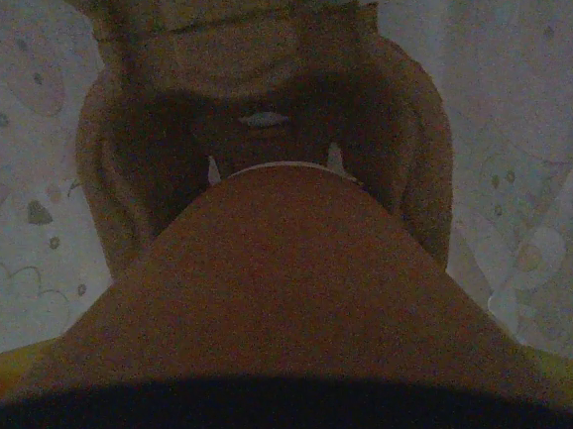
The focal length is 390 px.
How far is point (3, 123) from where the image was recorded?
15.1 cm

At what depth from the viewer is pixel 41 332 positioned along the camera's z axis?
0.218 m

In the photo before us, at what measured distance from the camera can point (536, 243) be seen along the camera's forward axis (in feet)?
0.565

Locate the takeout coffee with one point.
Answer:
(281, 268)

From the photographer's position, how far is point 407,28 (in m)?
0.128

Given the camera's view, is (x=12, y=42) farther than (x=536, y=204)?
No

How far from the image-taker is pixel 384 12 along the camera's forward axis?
125 mm

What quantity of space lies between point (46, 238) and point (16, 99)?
0.067 metres

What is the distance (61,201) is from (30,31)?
70mm

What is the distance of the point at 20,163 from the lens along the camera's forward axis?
160 millimetres

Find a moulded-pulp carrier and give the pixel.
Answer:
(261, 80)

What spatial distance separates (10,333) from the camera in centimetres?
22.0

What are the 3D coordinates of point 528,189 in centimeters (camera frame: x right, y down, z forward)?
(9.8, -1.0, 15.8)

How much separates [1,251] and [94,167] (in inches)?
5.09

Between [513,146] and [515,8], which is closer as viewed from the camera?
[515,8]

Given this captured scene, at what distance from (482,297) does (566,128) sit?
0.284ft

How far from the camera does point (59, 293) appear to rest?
0.662 ft

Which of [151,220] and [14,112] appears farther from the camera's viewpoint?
[14,112]

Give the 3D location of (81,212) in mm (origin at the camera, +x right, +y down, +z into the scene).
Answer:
(-92, -1, 172)
